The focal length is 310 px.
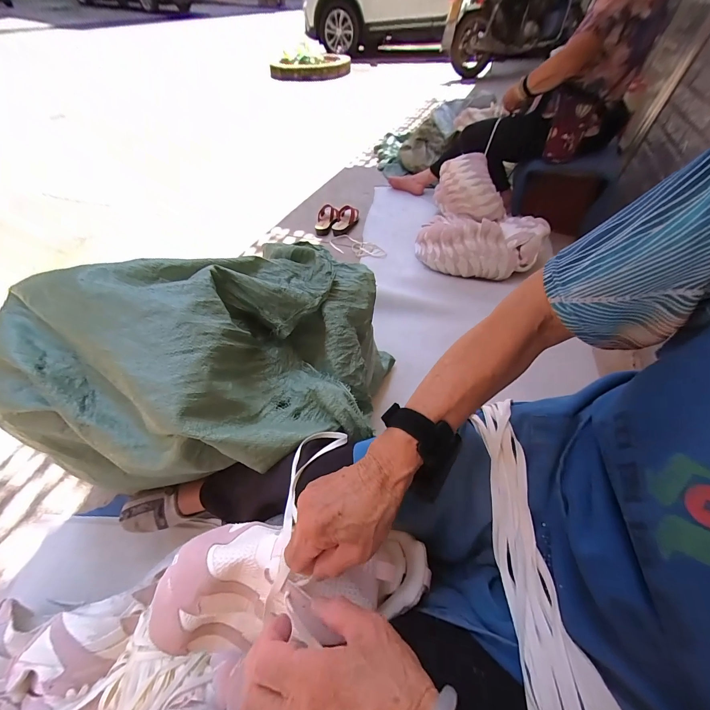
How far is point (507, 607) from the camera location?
28.7 cm

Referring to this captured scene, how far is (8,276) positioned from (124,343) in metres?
1.68

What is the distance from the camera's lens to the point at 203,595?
0.26 metres

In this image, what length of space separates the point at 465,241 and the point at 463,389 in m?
0.98

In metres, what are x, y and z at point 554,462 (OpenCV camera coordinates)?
(0.207, 0.111, 0.322)

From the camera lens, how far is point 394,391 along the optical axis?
2.801ft

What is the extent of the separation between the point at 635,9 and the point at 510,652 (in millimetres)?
1701

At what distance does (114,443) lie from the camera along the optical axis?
0.42m

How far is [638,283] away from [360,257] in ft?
3.93

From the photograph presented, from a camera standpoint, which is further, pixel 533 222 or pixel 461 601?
pixel 533 222

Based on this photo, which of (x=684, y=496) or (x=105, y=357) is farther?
(x=105, y=357)

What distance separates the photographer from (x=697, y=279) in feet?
0.64

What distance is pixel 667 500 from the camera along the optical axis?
0.20 meters

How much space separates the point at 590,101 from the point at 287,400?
5.055 ft

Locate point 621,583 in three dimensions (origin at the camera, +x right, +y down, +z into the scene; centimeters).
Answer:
(19.6, 16.8, 22.8)

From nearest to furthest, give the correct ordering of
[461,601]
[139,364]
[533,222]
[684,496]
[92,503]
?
[684,496]
[461,601]
[139,364]
[92,503]
[533,222]

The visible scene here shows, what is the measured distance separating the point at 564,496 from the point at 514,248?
1064mm

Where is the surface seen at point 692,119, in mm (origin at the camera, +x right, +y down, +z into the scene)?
(1228, -856, 1128)

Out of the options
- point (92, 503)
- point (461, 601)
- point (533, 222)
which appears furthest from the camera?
point (533, 222)

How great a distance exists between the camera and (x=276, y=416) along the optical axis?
1.647 feet

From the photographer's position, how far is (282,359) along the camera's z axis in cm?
59.2

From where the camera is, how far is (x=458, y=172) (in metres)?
1.28

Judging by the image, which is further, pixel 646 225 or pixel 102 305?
pixel 102 305
